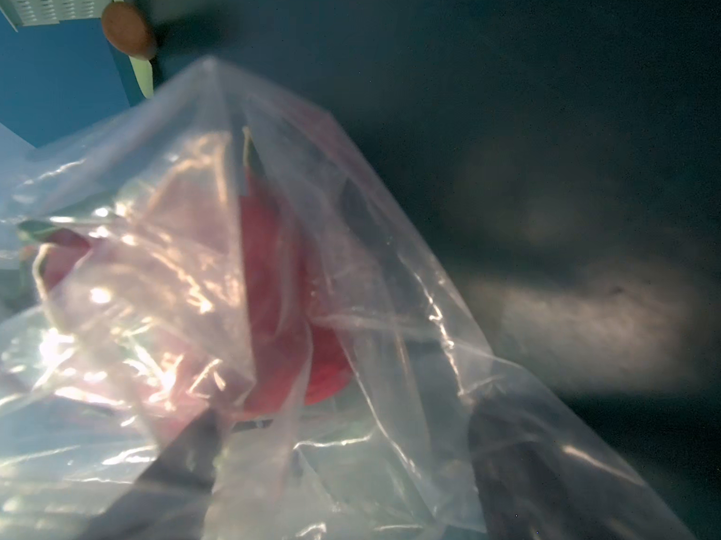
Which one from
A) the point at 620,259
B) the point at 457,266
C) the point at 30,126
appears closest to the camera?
the point at 620,259

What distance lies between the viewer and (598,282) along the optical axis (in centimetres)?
6.5

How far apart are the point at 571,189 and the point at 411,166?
0.036m

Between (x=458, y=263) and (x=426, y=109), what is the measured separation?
37mm

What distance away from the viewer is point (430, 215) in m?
0.086

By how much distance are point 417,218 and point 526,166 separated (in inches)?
1.19

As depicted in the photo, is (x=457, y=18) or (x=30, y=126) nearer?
(x=457, y=18)

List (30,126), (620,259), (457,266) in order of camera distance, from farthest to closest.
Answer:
(30,126) → (457,266) → (620,259)

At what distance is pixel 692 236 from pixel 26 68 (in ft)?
2.120

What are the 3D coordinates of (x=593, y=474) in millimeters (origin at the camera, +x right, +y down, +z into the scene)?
(47, 39, 71)

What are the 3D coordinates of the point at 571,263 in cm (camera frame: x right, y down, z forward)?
(4.2, -0.1, 6.7)

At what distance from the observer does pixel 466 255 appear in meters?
0.084

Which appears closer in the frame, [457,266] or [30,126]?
[457,266]

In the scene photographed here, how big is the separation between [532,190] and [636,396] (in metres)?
0.043

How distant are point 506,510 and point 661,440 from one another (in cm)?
3.2

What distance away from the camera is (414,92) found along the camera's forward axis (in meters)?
0.075

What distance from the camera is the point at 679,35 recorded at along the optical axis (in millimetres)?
46

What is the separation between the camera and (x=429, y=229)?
0.088 metres

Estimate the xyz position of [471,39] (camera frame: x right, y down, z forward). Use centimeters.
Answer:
(2.2, -4.3, 6.2)

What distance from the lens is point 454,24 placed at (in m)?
0.063

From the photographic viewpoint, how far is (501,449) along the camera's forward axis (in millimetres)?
79

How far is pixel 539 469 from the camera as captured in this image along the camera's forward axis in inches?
2.83

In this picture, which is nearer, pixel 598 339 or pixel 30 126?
pixel 598 339
